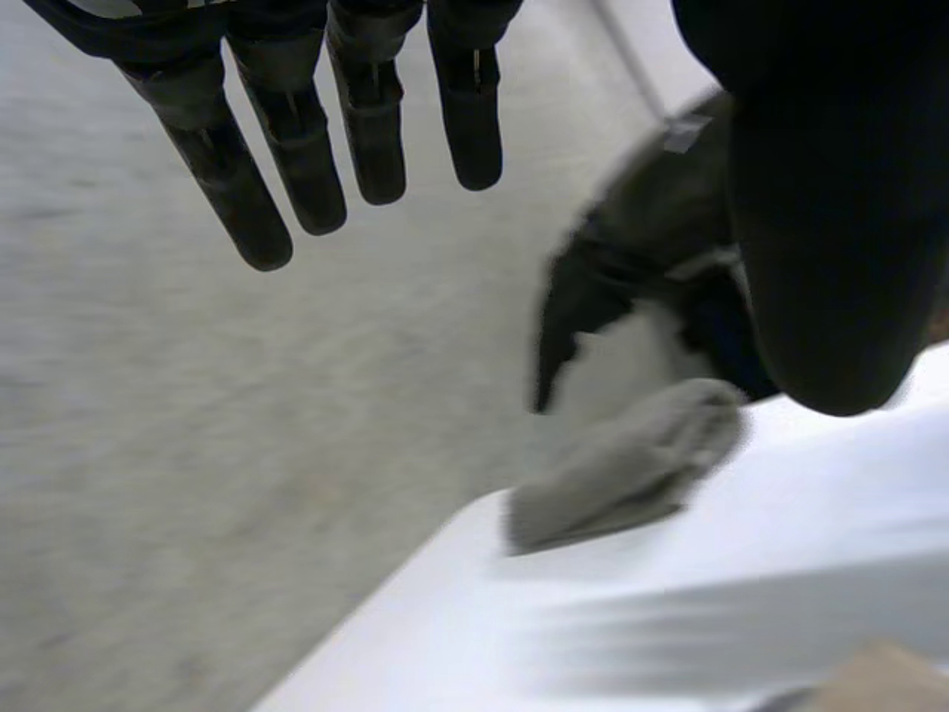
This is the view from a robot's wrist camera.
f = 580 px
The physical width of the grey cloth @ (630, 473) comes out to 9.2 centimeters.
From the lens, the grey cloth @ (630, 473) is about 47.0 centimeters away.
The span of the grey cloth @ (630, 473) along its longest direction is 25.5 centimeters.
